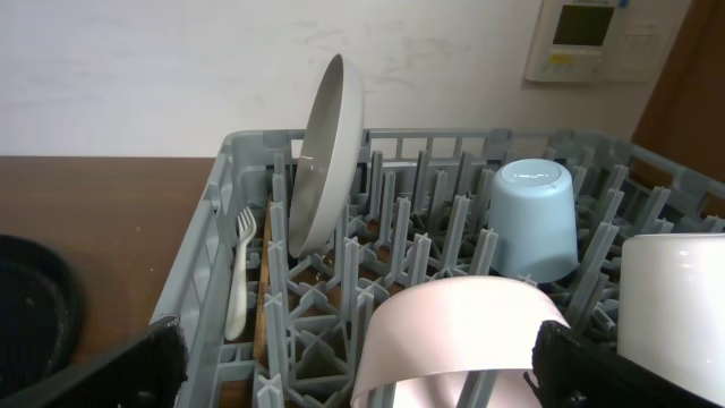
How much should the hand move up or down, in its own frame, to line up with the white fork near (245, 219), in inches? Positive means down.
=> 4.2
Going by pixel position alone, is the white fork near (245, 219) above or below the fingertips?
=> above
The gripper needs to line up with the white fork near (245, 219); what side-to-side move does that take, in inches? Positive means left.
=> 4.8
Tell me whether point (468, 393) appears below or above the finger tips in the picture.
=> below
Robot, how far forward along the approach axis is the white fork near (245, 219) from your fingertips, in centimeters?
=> 27.4
